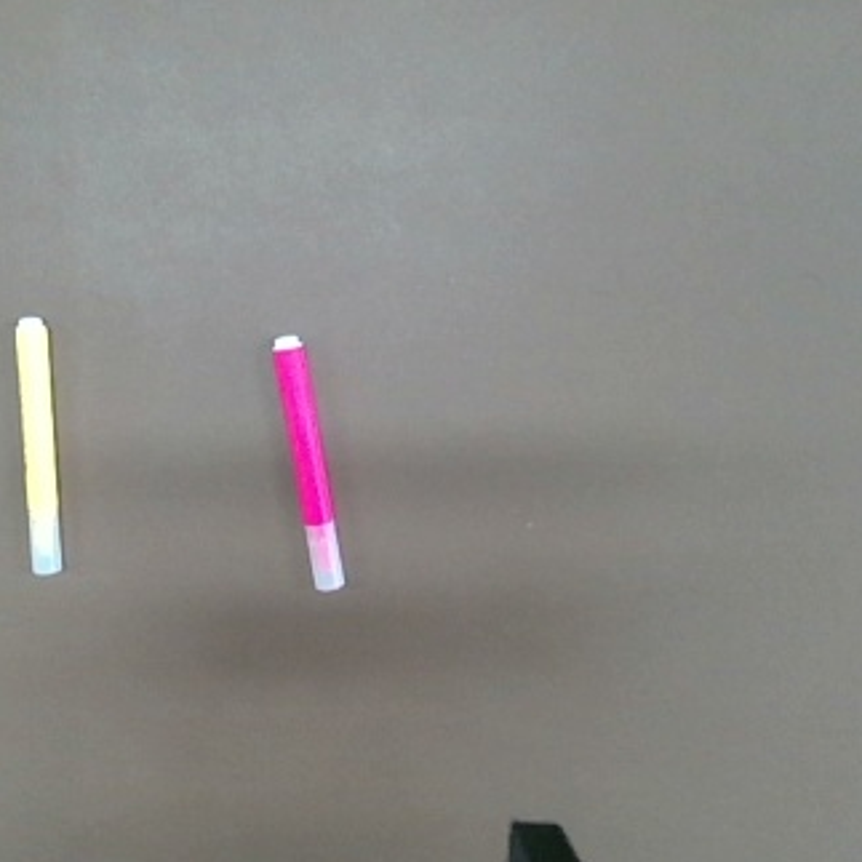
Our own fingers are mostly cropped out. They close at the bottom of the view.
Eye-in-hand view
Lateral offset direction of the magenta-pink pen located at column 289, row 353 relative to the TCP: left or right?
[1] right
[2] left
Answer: 1
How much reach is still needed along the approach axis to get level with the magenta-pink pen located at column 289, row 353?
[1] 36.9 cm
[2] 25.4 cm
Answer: 1
